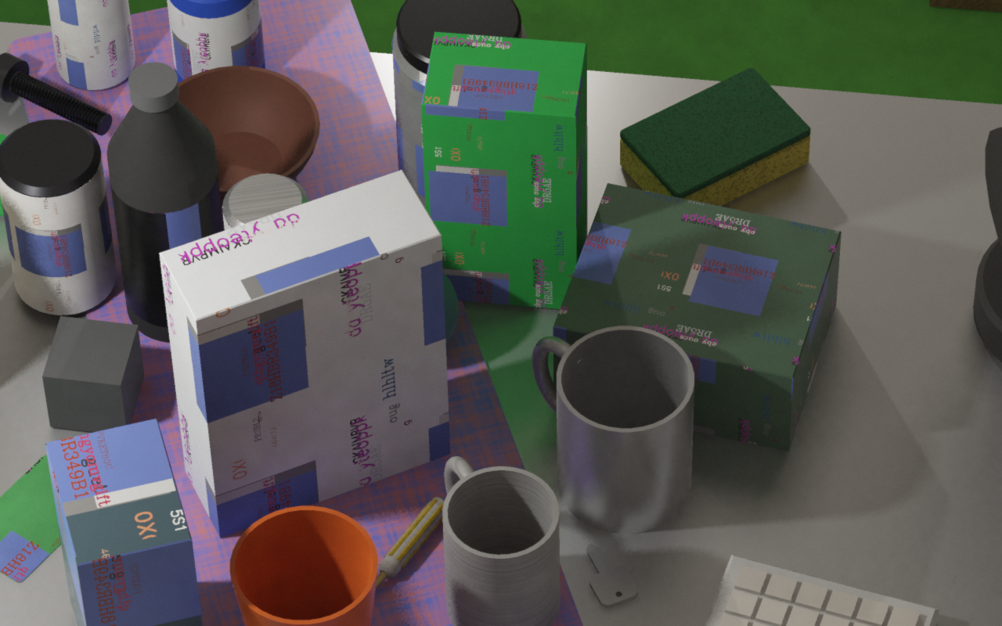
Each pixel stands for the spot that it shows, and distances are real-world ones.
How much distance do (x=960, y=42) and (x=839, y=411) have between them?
1.54 meters

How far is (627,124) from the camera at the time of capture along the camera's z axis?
2.76 meters

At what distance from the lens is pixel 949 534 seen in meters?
2.53

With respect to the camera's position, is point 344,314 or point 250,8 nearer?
point 344,314

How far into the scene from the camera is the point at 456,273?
2.64 m

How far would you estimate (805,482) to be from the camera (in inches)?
100.89

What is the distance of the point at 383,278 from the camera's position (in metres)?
2.43

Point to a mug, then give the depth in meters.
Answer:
(621, 426), 2.586 meters

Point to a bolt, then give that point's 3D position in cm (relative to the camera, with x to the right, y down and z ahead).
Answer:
[48,95], at (-30.1, -14.5, 275.6)

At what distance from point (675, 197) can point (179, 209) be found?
317mm

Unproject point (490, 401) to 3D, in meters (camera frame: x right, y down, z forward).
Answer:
(-0.007, 0.055, 2.606)

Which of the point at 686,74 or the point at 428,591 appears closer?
the point at 428,591

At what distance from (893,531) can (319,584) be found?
359 mm

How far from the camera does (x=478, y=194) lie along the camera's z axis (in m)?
2.58

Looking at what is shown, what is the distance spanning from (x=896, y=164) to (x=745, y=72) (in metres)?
0.12

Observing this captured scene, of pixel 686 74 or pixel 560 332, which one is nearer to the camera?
pixel 560 332

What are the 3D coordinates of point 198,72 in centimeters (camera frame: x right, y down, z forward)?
(-20.1, -16.0, 275.5)

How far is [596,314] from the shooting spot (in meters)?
2.56

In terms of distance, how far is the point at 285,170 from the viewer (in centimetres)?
272.7
